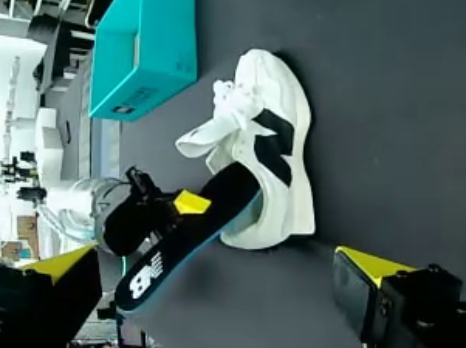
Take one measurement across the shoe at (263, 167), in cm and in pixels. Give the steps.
True size: about 23.4 cm
Edges: (222, 83), (296, 234)
Size in pixels = sqrt((296 - 222)^2 + (234 - 83)^2) = 168 px
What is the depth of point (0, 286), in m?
0.06
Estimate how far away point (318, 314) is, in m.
0.39
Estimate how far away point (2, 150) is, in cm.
358.8
